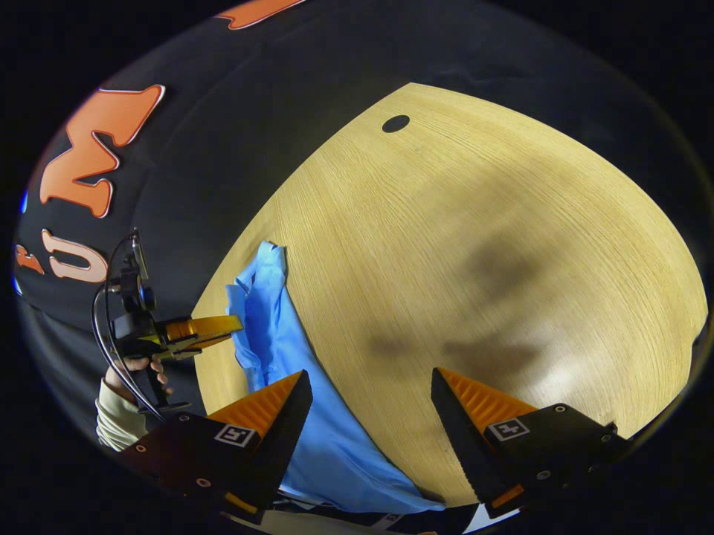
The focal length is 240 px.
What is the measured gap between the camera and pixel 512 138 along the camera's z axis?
0.655 ft

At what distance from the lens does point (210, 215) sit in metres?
0.504

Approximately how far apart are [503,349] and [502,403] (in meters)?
0.095

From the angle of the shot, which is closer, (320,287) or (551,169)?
(551,169)

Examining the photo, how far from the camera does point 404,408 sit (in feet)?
0.637

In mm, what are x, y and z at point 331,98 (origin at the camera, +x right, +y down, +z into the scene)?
(-54, -386, 364)

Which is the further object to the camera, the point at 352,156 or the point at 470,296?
the point at 352,156

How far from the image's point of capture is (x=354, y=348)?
25.6 centimetres

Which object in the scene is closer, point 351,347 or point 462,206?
point 462,206

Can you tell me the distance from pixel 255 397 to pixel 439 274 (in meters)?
0.194

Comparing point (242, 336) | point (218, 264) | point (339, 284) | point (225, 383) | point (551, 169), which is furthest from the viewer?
point (218, 264)

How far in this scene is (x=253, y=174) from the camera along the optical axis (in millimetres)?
471

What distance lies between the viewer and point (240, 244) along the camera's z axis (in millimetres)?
586

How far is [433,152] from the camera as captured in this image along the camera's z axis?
272 millimetres

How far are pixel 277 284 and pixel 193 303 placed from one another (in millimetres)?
614

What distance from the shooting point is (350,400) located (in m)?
0.235

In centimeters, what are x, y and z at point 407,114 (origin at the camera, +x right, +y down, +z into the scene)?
(8.5, -30.6, 33.2)

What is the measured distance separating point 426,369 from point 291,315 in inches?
8.53

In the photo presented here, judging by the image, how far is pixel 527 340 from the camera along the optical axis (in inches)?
5.89

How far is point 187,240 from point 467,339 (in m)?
0.668

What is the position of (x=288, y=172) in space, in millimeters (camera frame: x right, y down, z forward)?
(-163, -259, 513)

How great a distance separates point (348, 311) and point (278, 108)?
1.423 ft

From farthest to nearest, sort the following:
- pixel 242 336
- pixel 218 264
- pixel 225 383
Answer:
pixel 218 264, pixel 225 383, pixel 242 336
